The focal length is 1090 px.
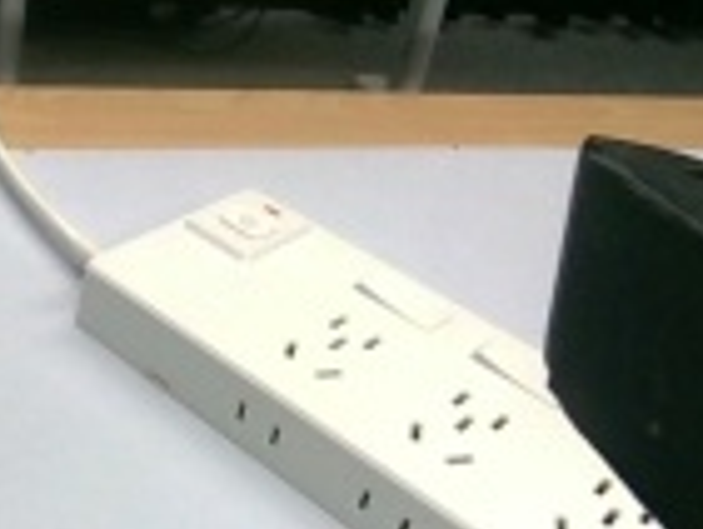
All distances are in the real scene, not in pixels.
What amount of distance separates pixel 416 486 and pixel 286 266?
9.9 cm

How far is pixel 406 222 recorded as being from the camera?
0.465m

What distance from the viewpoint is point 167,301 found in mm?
333

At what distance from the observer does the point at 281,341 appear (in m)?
0.332

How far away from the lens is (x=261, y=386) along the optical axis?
1.028ft

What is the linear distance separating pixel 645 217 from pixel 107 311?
0.842 feet

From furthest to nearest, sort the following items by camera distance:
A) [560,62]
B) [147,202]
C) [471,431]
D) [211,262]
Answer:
[560,62] → [147,202] → [211,262] → [471,431]

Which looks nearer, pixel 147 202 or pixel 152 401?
pixel 152 401

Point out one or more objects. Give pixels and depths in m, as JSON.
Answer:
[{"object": "power strip", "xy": [421, 426], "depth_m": 0.315}]

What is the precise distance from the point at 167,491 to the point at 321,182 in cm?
20.8

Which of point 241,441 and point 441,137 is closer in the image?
point 241,441

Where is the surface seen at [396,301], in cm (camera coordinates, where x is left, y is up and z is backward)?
(-1.3, -1.2, -36.5)

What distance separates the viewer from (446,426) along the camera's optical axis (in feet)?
1.041

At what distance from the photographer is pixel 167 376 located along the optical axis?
33.3 cm

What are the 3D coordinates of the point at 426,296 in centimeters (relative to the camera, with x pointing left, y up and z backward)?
(-2.3, -1.1, -37.4)

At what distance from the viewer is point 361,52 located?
93.33 inches

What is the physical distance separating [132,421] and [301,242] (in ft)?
0.311

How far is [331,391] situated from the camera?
0.318 m
